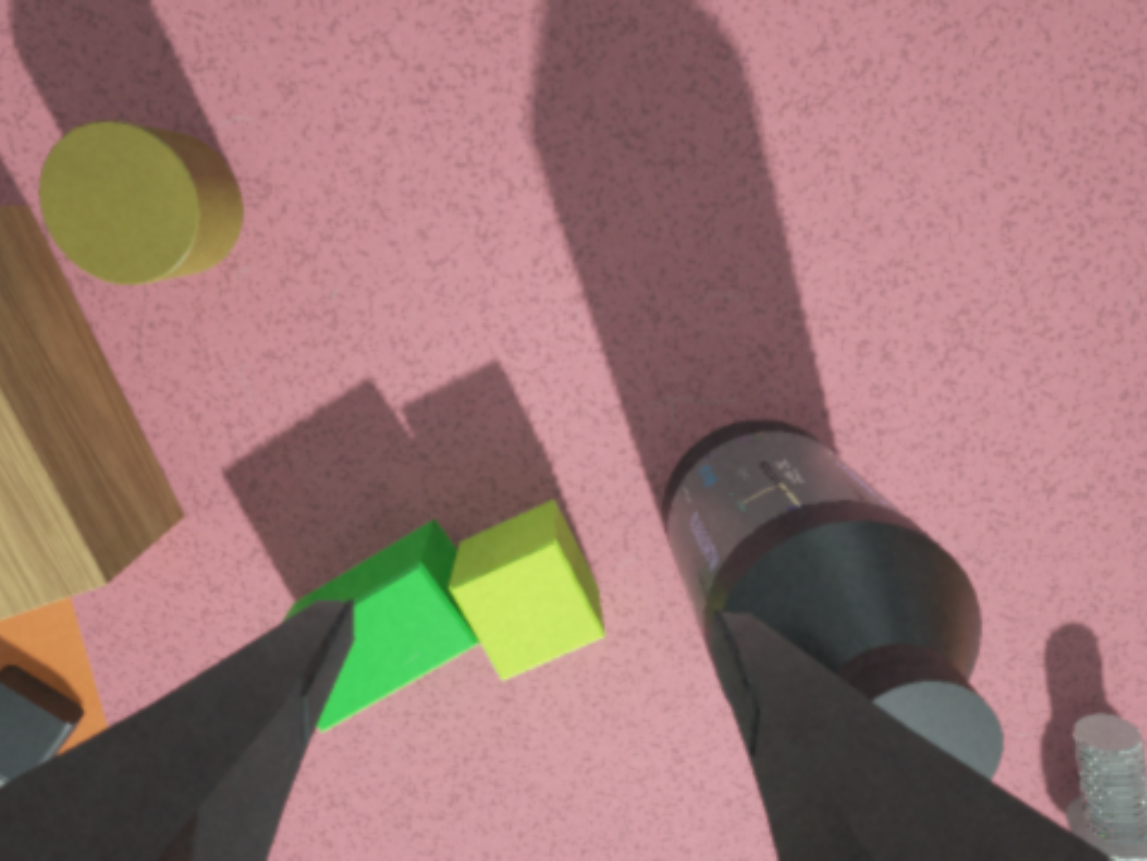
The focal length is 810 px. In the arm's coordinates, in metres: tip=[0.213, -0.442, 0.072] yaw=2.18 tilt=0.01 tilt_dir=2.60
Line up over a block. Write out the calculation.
Block: at (395, 620)
Where the gripper would land: (538, 465)
Offset right in the picture ≈ -0.040 m
Offset up in the picture ≈ -0.038 m
Picture right, in the arm's axes = (cos(yaw), sin(yaw)) = (cos(2.18), sin(2.18)) = (-0.572, 0.820)
Picture up, in the arm's axes = (-sin(yaw), cos(yaw)) = (-0.820, -0.572)
Move = offset right × picture right + offset up × picture up = -0.040 × (-0.572, 0.820) + (-0.038) × (-0.820, -0.572) = (0.054, -0.011) m
New position = tip + move = (0.213, -0.442) + (0.054, -0.011) = (0.267, -0.453) m
Distance to move = √(0.054² + (-0.011)²) = 0.055 m
Lined up to begin with (within 0.02 m)? 0.055 ≥ 0.02, so no
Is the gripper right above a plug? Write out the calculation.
Plug: at (13, 725)
Where the gripper would land: (538, 465)
Offset right in the picture ≈ -0.178 m
Offset up in the picture ≈ -0.098 m
Picture right, in the arm's axes = (cos(yaw), sin(yaw)) = (cos(2.18), sin(2.18)) = (-0.572, 0.820)
Picture up, in the arm's axes = (-sin(yaw), cos(yaw)) = (-0.820, -0.572)
Move = offset right × picture right + offset up × picture up = -0.178 × (-0.572, 0.820) + (-0.098) × (-0.820, -0.572) = (0.182, -0.090) m
New position = tip + move = (0.213, -0.442) + (0.182, -0.090) = (0.395, -0.532) m
Distance to move = √(0.182² + (-0.090)²) = 0.203 m
Lined up (within 0.02 m)? 0.203 ≥ 0.02, so no
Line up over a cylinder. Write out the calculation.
Cylinder: at (139, 202)
Where the gripper would land: (538, 465)
Offset right in the picture ≈ -0.105 m
Offset up in the picture ≈ 0.079 m
Picture right, in the arm's axes = (cos(yaw), sin(yaw)) = (cos(2.18), sin(2.18)) = (-0.572, 0.820)
Picture up, in the arm's axes = (-sin(yaw), cos(yaw)) = (-0.820, -0.572)
Move = offset right × picture right + offset up × picture up = -0.105 × (-0.572, 0.820) + 0.079 × (-0.820, -0.572) = (-0.005, -0.131) m
New position = tip + move = (0.213, -0.442) + (-0.005, -0.131) = (0.208, -0.573) m
Distance to move = √((-0.005)² + (-0.131)²) = 0.131 m
Lined up to begin with (within 0.02 m)? 0.131 ≥ 0.02, so no
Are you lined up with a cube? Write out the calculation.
Cube: at (526, 591)
Where the gripper would land: (538, 465)
Offset right in the picture ≈ -0.002 m
Offset up in the picture ≈ -0.028 m
Picture right, in the arm's axes = (cos(yaw), sin(yaw)) = (cos(2.18), sin(2.18)) = (-0.572, 0.820)
Picture up, in the arm's axes = (-sin(yaw), cos(yaw)) = (-0.820, -0.572)
Move = offset right × picture right + offset up × picture up = -0.002 × (-0.572, 0.820) + (-0.028) × (-0.820, -0.572) = (0.024, 0.014) m
New position = tip + move = (0.213, -0.442) + (0.024, 0.014) = (0.237, -0.428) m
Distance to move = √(0.024² + 0.014²) = 0.028 m
Lined up (within 0.02 m)? 0.028 ≥ 0.02, so no
